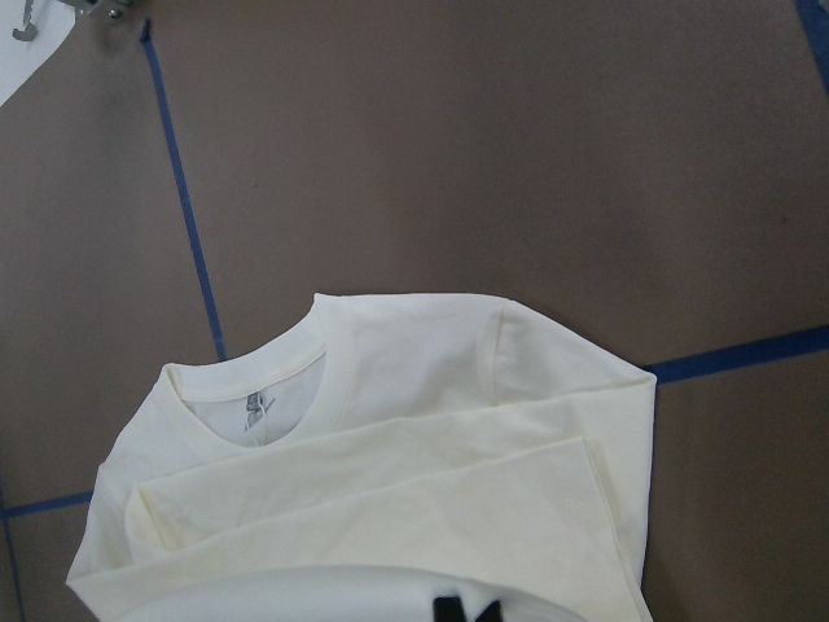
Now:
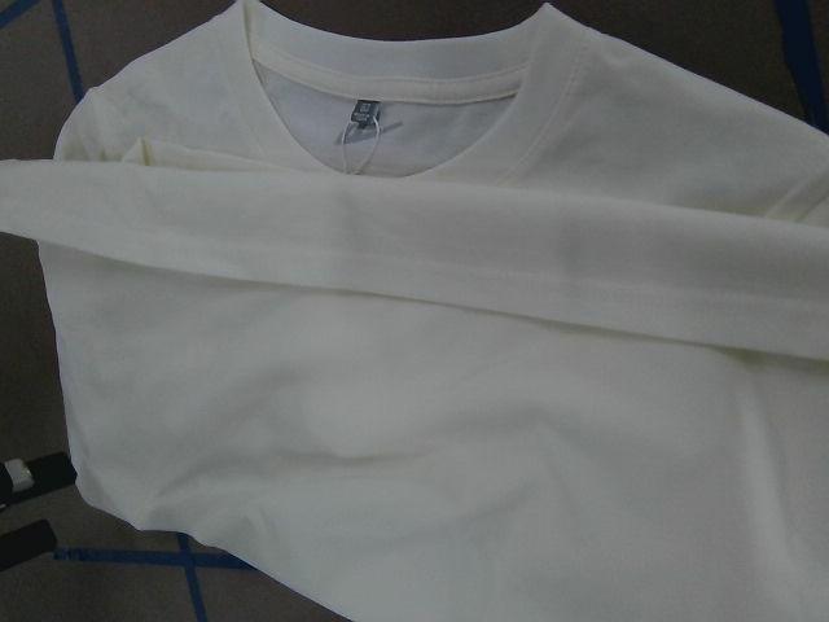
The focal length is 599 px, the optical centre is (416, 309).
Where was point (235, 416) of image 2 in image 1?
out of view
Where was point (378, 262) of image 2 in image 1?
out of view
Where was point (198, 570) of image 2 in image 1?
out of view
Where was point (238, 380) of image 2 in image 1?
out of view
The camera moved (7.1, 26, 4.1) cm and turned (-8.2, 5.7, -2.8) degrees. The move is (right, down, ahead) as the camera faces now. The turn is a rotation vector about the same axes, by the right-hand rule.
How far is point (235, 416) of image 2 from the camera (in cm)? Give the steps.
Match in image 1: out of view, so can't triangulate
Estimated depth ≈ 36.7 cm
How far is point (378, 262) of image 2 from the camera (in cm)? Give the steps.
Match in image 1: out of view, so can't triangulate
Estimated depth ≈ 30.9 cm
